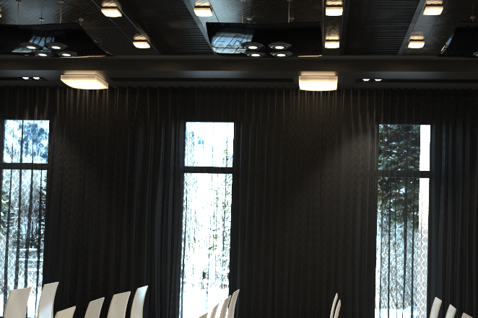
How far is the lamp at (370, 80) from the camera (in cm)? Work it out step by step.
Edge pixels: (355, 80), (383, 80)
Real size ≈ 37.8 cm
Size in the image = 383 - 355 = 28 px
Focal length ≈ 640 px
Distance from the camera = focal length · real size / size in the image = 640 · 37.8 / 28 = 864.0 cm
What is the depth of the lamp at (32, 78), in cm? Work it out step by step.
Edge pixels: (21, 78), (46, 78)
Real size ≈ 35.9 cm
Size in the image = 46 - 21 = 25 px
Distance from the camera = focal length · real size / size in the image = 640 · 35.9 / 25 = 919.0 cm
